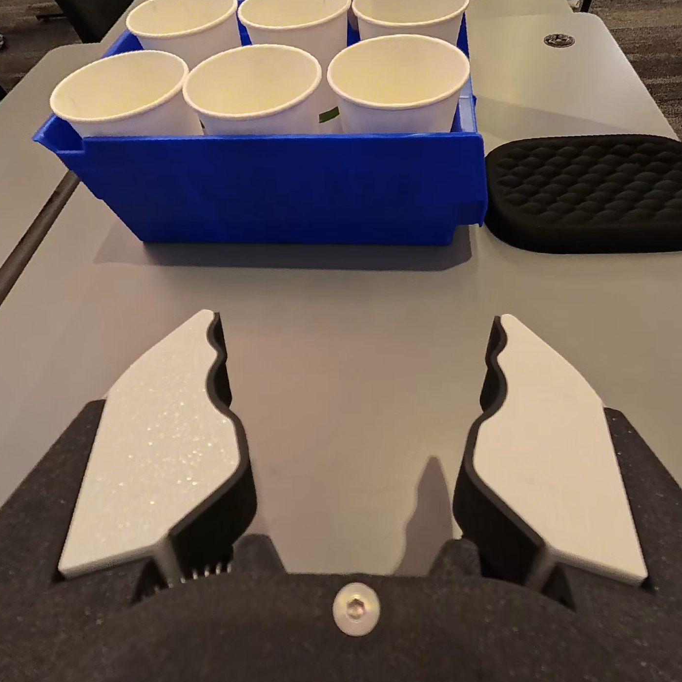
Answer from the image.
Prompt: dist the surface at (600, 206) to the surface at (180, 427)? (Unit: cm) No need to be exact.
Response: 33

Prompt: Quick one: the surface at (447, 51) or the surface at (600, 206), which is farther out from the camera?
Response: surface at (600, 206)

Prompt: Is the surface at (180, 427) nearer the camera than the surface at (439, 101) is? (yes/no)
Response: Yes.

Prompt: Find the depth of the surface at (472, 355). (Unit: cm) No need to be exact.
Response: 26

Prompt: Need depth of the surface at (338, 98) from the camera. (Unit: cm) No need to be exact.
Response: 24

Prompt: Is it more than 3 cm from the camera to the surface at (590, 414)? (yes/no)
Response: Yes.

